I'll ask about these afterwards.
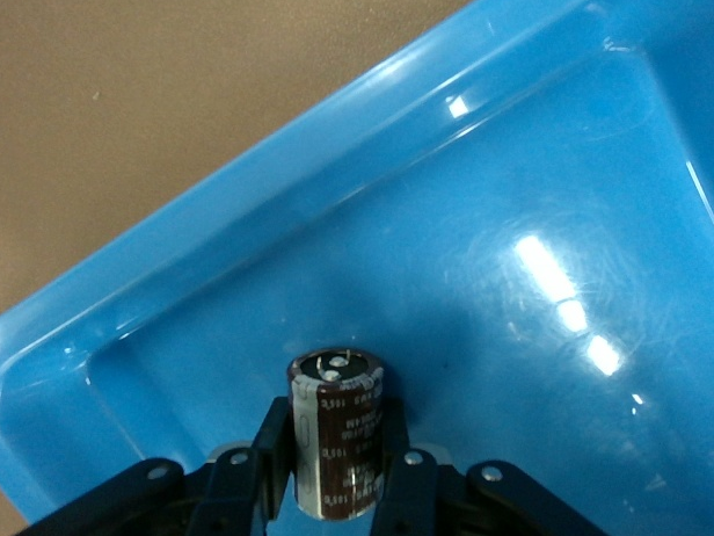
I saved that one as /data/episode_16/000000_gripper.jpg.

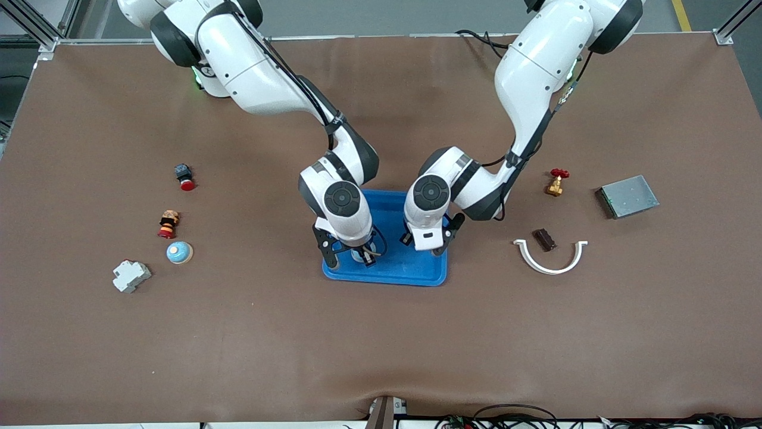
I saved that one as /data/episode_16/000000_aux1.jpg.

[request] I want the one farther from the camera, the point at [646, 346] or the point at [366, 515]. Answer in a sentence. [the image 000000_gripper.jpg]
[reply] It's the point at [366, 515].
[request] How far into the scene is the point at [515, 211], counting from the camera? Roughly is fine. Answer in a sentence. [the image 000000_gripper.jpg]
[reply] I'd say 138 mm.
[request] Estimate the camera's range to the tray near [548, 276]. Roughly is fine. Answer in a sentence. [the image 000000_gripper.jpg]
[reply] The depth is 141 mm.
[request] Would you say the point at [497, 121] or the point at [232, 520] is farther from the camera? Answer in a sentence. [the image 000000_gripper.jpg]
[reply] It would be the point at [497, 121].
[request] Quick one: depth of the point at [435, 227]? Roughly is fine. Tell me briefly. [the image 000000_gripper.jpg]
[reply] About 141 mm from the camera.
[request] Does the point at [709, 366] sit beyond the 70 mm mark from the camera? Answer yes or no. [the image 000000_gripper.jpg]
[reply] Yes.
